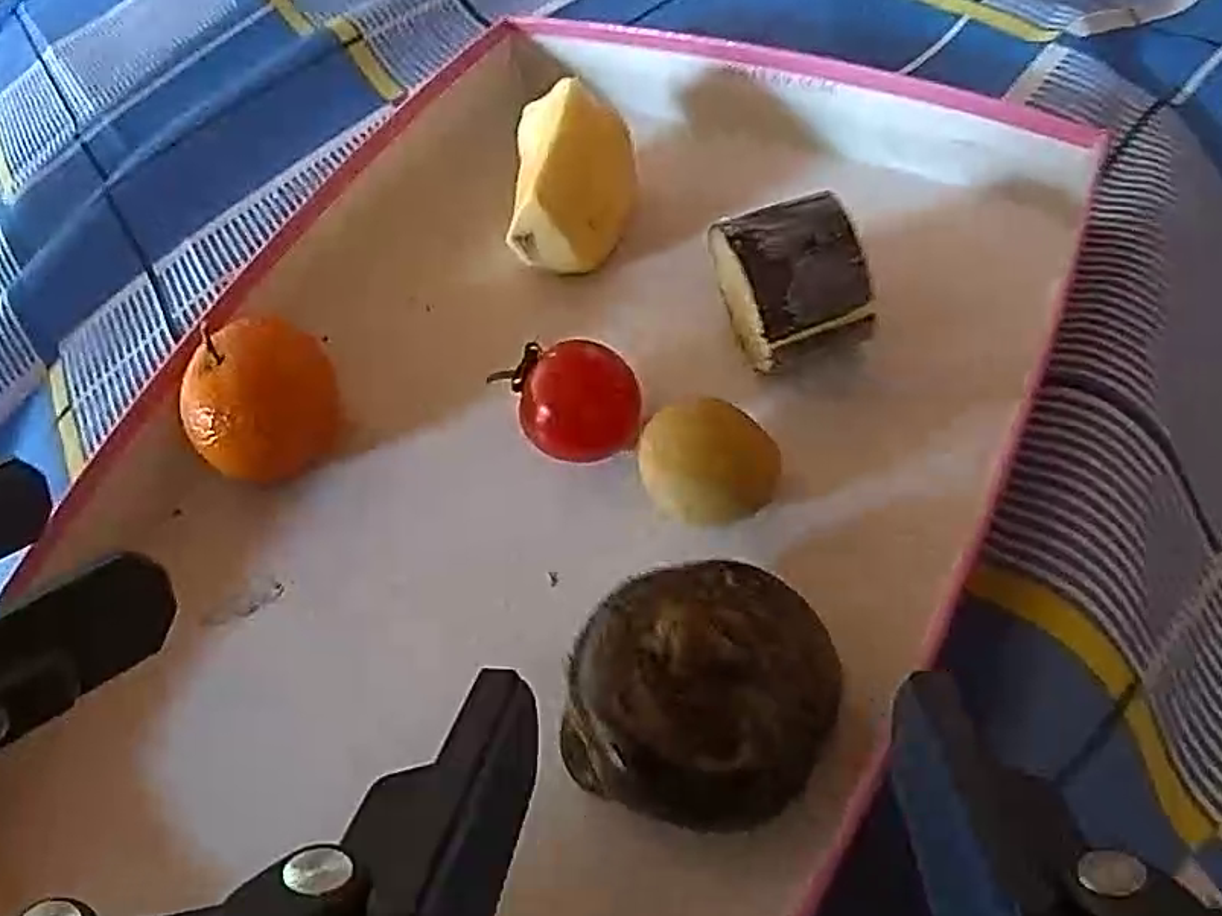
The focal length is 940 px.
- Tapping the small yellow fruit at (711, 460) on its right side as the camera sees it: will that move the small yellow fruit at (711, 460) away from the orange at (262, 405)?
Options: yes | no
- no
- Scanning the photo from left to right, which object comes up first: the orange at (262, 405) or the small yellow fruit at (711, 460)?
Options: the orange | the small yellow fruit
- the orange
